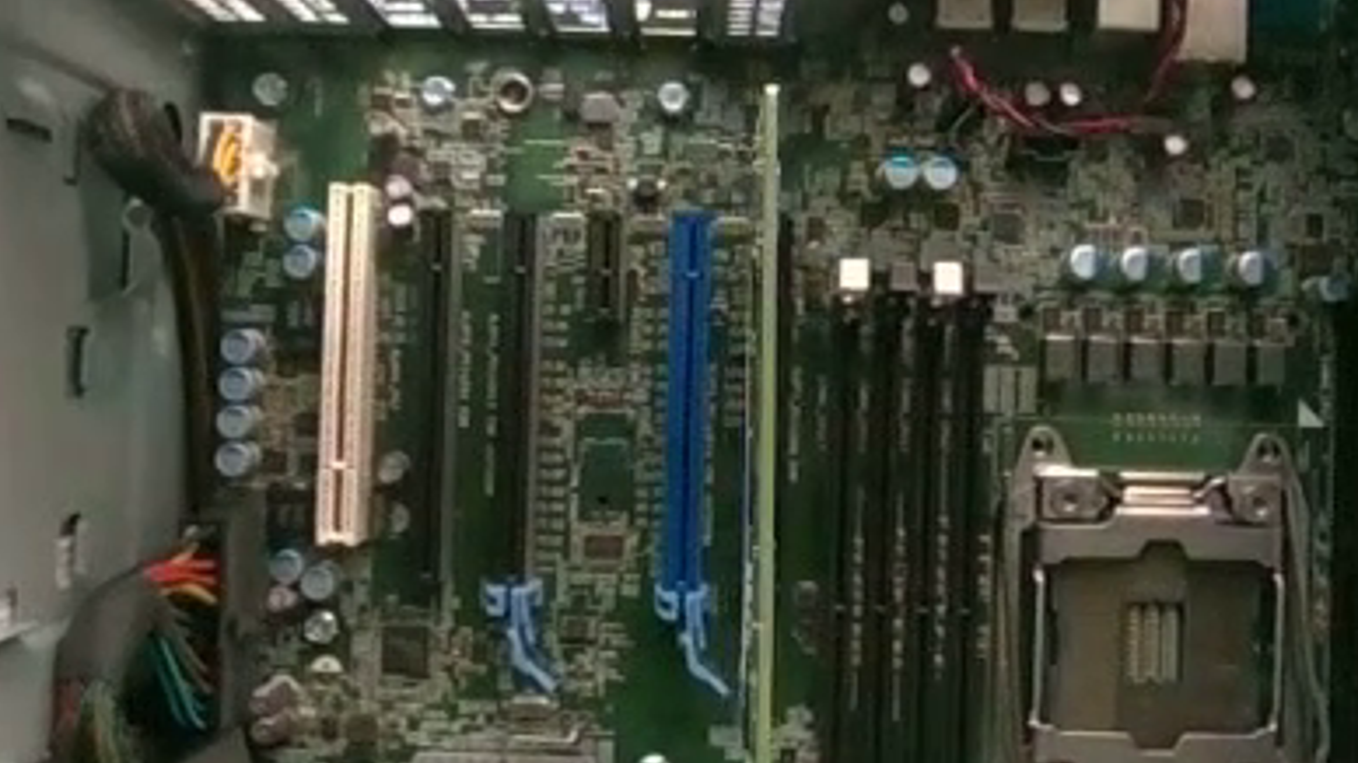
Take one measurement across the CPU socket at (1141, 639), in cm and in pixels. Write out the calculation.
Actual span ≈ 7.7 cm
Edges: (998, 635), (1310, 645)
Span in the image = √((1310 - 998)² + (645 - 635)²) = 312 px
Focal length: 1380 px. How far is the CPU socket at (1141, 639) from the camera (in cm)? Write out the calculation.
Distance = focal length · actual span / span in the image = 1380 · 7.7 / 312 = 34.1 cm
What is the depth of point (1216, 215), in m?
0.341
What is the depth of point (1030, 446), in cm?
33.8
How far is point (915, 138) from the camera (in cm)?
34.1
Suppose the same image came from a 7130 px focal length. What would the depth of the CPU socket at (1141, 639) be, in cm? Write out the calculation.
Distance = focal length · actual span / span in the image = 7130 · 7.7 / 312 = 176.0 cm
